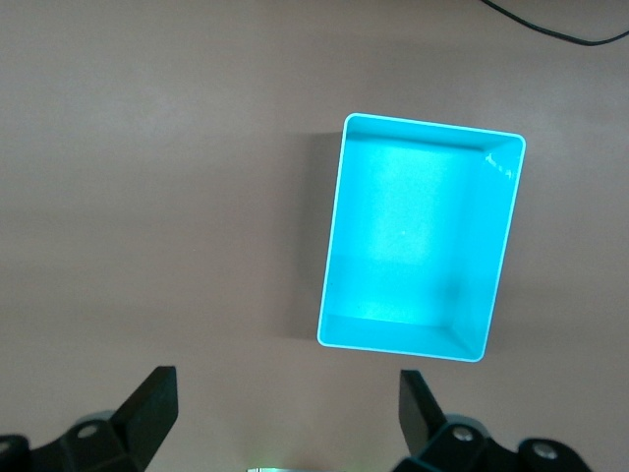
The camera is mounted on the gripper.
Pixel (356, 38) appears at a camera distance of 0.571 m.
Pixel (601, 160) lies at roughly 0.599 m from the camera.
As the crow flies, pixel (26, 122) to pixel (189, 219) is 0.292 m.
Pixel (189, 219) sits 0.613 m from the camera.
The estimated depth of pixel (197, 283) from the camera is 0.629 m.
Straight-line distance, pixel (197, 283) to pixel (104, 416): 0.298 m.
